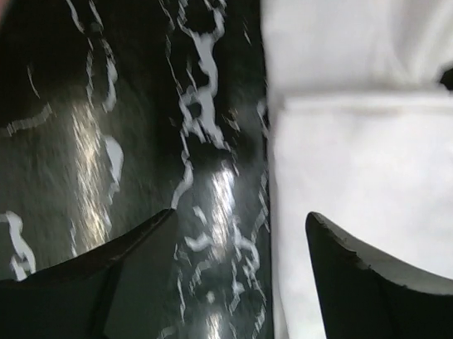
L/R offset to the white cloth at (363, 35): 7 centimeters to the right
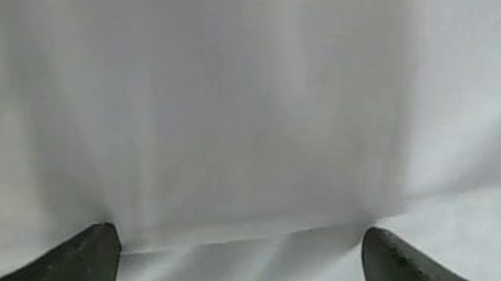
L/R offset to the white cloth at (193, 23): 1 centimeter to the left
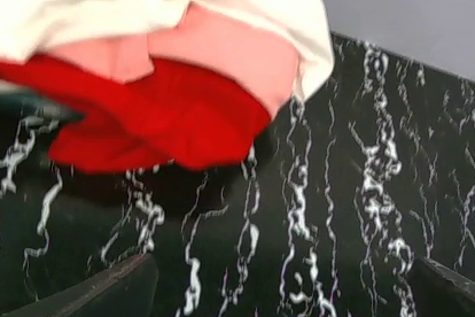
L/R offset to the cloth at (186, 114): 9 centimeters to the left
